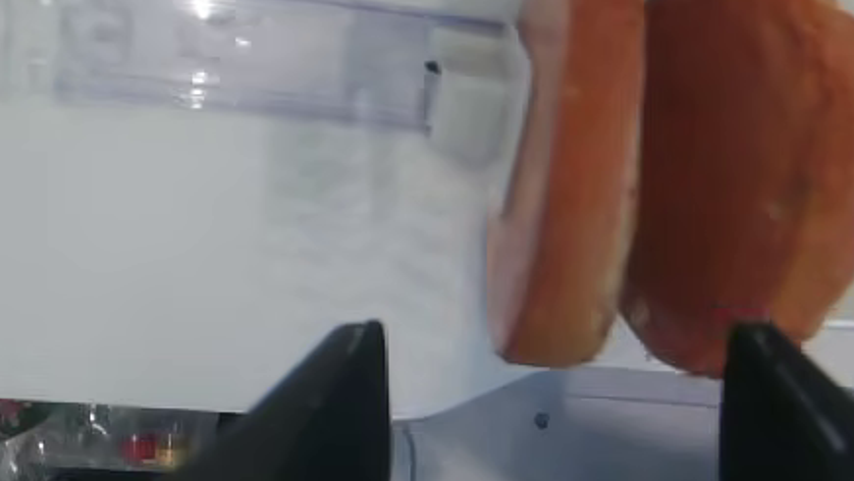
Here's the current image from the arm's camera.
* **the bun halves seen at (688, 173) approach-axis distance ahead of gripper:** 9 cm
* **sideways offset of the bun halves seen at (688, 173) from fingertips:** 3 cm right
